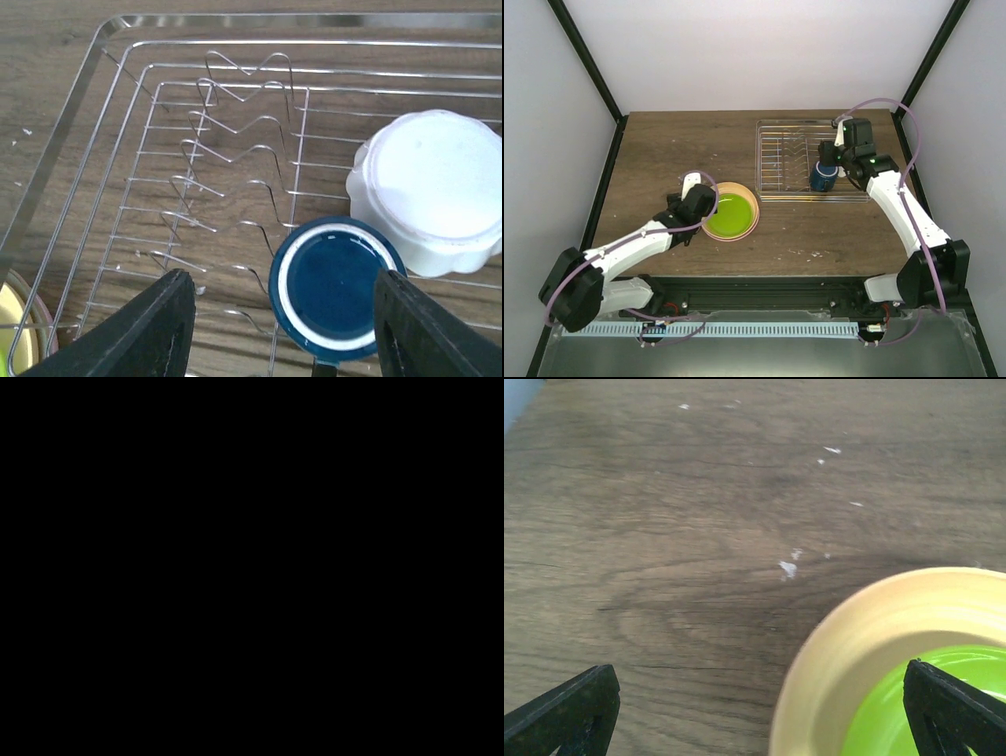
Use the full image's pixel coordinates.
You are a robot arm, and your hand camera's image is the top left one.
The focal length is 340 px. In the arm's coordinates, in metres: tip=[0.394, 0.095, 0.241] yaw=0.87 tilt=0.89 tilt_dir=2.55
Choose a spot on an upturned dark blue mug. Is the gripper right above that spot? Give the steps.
Upturned dark blue mug: at (337, 288)
Spot straight below the gripper: (307, 310)
Error right in the image ≈ 0.017 m
Error up in the image ≈ 0.012 m
Image right, in the arm's axes = (cos(yaw), sin(yaw)) = (cos(0.87), sin(0.87)) = (0.645, 0.764)
Image up, in the arm's axes = (-sin(yaw), cos(yaw)) = (-0.764, 0.645)
Move = error right × image right + error up × image up = 0.017 × (0.645, 0.764) + 0.012 × (-0.764, 0.645) = (0.002, 0.021) m
Goal = tip + move = (0.394, 0.095) + (0.002, 0.021) = (0.396, 0.116) m
Distance to move = √(0.002² + 0.021²) = 0.021 m
Lined up (within 0.02 m)? 0.021 ≥ 0.02, so no
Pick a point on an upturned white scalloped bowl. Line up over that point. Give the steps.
Upturned white scalloped bowl: at (442, 188)
Spot straight below the gripper: (307, 310)
Error right in the image ≈ 0.103 m
Error up in the image ≈ 0.088 m
Image right, in the arm's axes = (cos(yaw), sin(yaw)) = (cos(0.87), sin(0.87)) = (0.645, 0.764)
Image up, in the arm's axes = (-sin(yaw), cos(yaw)) = (-0.764, 0.645)
Move = error right × image right + error up × image up = 0.103 × (0.645, 0.764) + 0.088 × (-0.764, 0.645) = (-0.001, 0.135) m
Goal = tip + move = (0.394, 0.095) + (-0.001, 0.135) = (0.393, 0.230) m
Distance to move = √((-0.001)² + 0.135²) = 0.135 m
Already lined up (within 0.02 m)? 0.135 ≥ 0.02, so no
